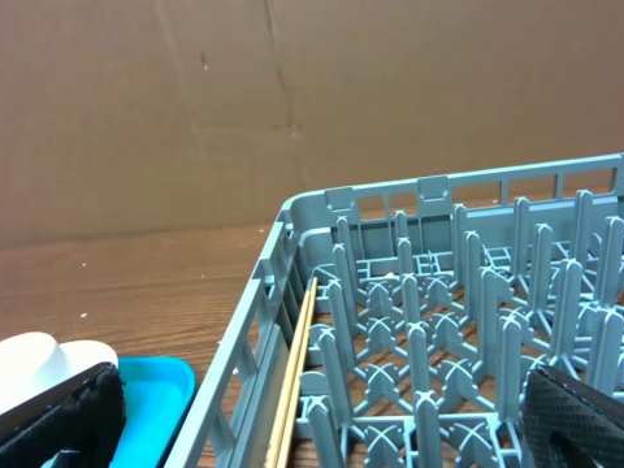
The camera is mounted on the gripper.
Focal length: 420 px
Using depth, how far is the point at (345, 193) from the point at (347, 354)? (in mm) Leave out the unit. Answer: 166
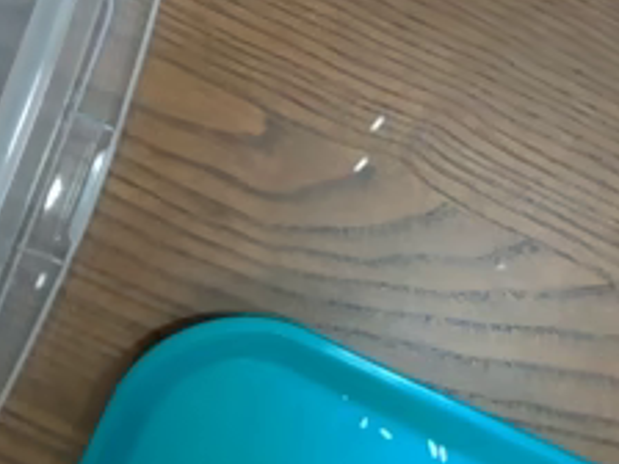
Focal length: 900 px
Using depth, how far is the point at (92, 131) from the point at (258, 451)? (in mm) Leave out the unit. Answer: 120
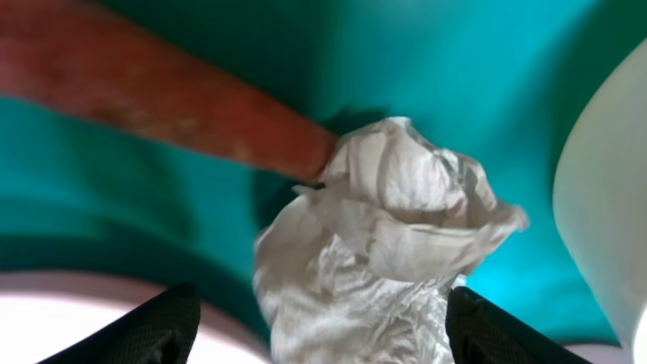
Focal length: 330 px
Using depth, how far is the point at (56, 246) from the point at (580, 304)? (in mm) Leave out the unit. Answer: 199
